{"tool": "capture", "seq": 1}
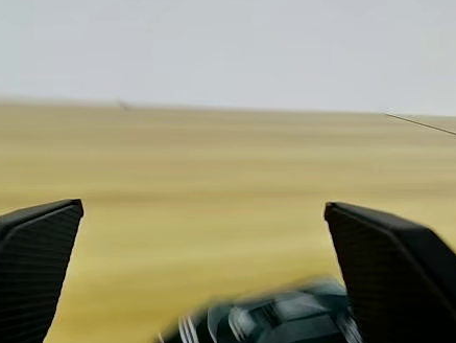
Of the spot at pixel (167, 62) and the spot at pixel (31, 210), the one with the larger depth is the spot at pixel (167, 62).
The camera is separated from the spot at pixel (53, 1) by fifty-three centimetres.
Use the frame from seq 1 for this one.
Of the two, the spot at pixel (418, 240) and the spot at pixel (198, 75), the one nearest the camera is the spot at pixel (418, 240).
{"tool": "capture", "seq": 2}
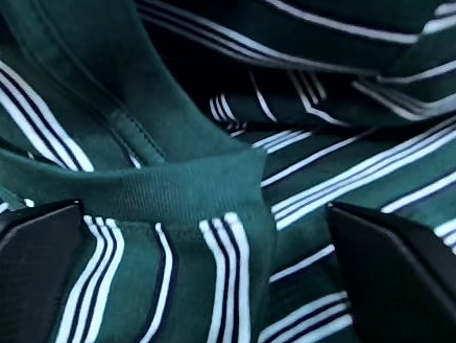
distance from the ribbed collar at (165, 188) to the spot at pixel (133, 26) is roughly five centimetres
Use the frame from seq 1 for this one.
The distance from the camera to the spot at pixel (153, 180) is thirty-seven centimetres.
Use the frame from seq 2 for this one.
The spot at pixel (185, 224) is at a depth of ten centimetres.
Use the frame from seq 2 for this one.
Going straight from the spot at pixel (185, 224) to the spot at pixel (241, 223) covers two centimetres.
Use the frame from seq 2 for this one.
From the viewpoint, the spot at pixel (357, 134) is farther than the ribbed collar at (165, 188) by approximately four centimetres.
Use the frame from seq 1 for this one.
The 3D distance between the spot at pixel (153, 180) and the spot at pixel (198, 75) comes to thirty-eight centimetres.
